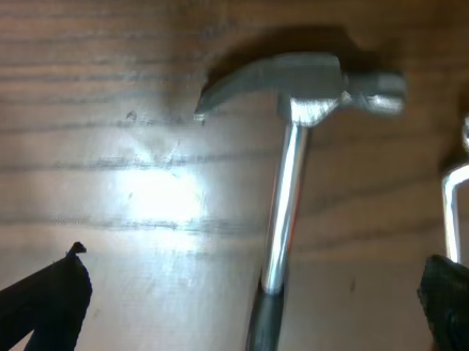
Q1. vertical distance from gripper axis to the hammer (end-effector frame)?
(a) up 5 centimeters
(b) down 5 centimeters
A1. (a)

Q2. Could you tell me the side and height adjustment to line the gripper up with the dark handle at (268, 307)?
(a) right 1 centimeter, then down 6 centimeters
(b) right 1 centimeter, then up 6 centimeters
A2. (a)

Q3. What advance is still needed to bring the fingertips level with the hammer?
(a) 4 centimeters
(b) 8 centimeters
A3. (a)

Q4. Is the hammer left or right of the gripper, and by how much?
(a) left 2 centimeters
(b) right 2 centimeters
A4. (b)

Q5. Range to the dark handle at (268, 307)?
(a) 17 centimeters
(b) 29 centimeters
(c) 5 centimeters
(d) 10 centimeters
A5. (a)

